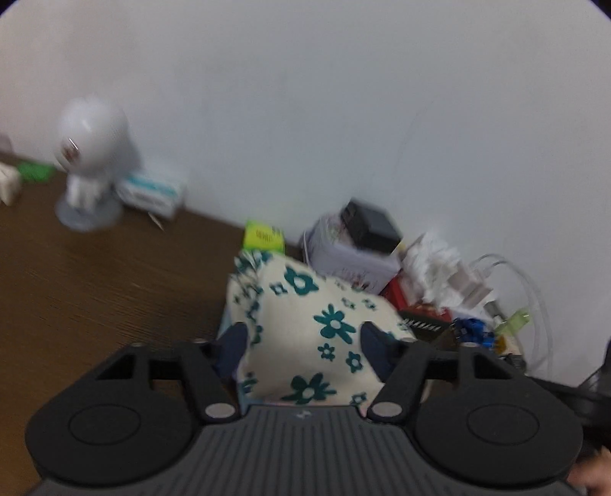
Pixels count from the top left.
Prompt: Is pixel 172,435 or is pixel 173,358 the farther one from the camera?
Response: pixel 173,358

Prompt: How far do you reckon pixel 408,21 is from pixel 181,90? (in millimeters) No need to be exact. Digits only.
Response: 255

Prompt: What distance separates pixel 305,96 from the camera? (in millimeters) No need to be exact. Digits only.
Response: 269

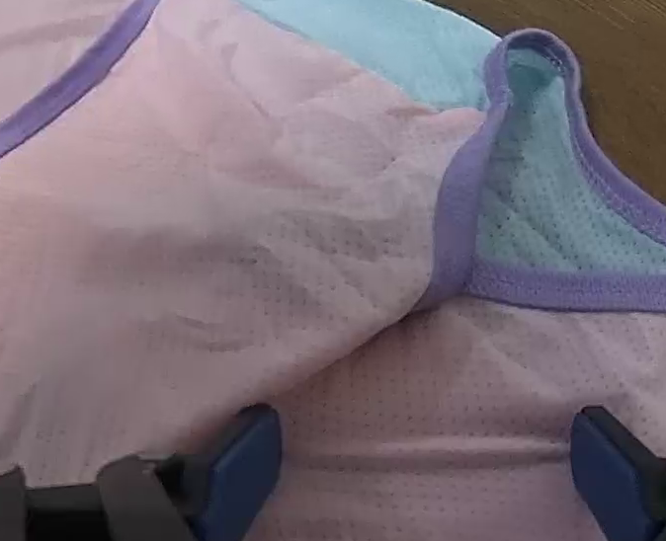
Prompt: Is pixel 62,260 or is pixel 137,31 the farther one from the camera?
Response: pixel 137,31

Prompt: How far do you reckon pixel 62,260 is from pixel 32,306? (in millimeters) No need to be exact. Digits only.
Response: 16

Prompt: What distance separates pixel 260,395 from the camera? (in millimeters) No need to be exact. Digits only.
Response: 167

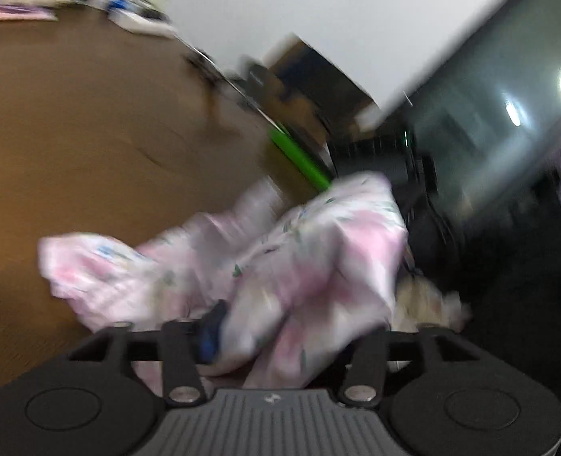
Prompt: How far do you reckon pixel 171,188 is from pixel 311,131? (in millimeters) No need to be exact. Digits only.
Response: 787

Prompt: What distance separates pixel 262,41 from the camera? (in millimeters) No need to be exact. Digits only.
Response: 1061

